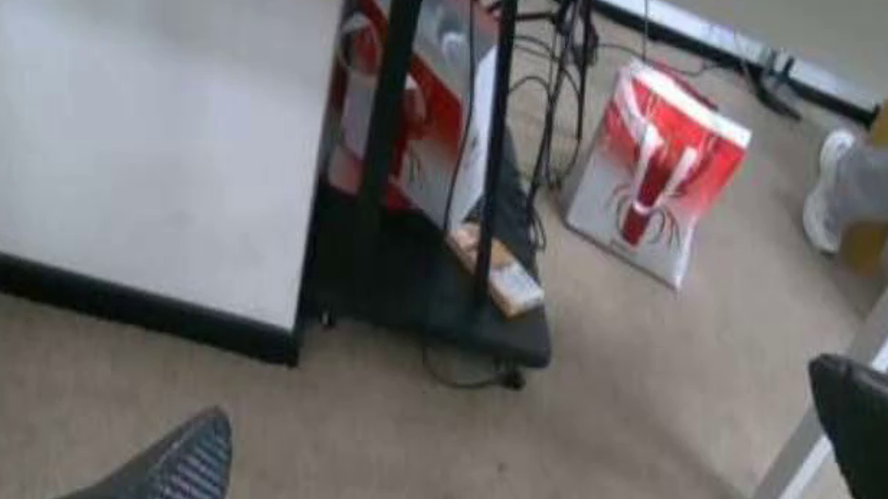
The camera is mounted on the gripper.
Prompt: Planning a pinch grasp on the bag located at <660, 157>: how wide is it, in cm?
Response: 27.0 centimeters.

